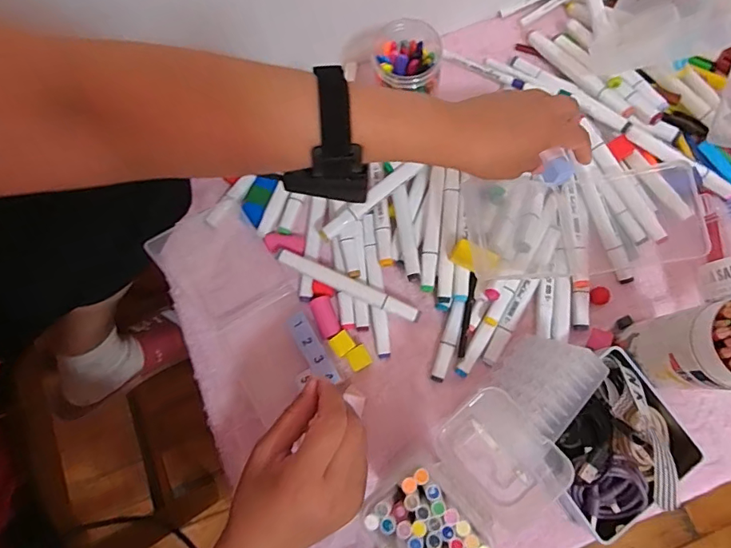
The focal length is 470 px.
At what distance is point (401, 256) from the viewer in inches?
18.83

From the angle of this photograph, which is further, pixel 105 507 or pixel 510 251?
pixel 105 507

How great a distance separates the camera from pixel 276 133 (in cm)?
31.3

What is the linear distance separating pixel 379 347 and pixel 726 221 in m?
0.380

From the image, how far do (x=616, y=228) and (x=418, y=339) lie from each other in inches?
9.13

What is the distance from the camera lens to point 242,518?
320mm

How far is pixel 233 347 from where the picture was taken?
0.477m

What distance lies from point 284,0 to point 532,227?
332 millimetres

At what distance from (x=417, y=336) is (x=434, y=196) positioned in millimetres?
144

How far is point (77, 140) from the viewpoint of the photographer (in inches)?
10.63

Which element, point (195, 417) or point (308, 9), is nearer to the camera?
point (308, 9)

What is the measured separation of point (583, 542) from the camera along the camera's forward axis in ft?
1.370

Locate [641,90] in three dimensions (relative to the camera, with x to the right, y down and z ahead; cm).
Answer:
(28.9, -19.1, 47.1)

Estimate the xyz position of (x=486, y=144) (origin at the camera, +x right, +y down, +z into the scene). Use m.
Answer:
(0.091, -0.096, 0.342)

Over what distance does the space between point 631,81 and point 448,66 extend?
0.196m

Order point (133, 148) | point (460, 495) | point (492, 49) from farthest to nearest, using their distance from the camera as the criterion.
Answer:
point (492, 49) → point (460, 495) → point (133, 148)

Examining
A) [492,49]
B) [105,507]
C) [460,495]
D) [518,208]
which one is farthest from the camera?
[105,507]

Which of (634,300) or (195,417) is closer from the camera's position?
(634,300)

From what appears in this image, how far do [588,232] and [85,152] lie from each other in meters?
0.434

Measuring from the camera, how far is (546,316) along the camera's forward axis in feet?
1.495

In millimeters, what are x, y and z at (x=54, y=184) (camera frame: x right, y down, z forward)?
(-182, -52, 287)

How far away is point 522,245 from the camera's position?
44.5cm

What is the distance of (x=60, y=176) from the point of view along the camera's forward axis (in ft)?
0.928
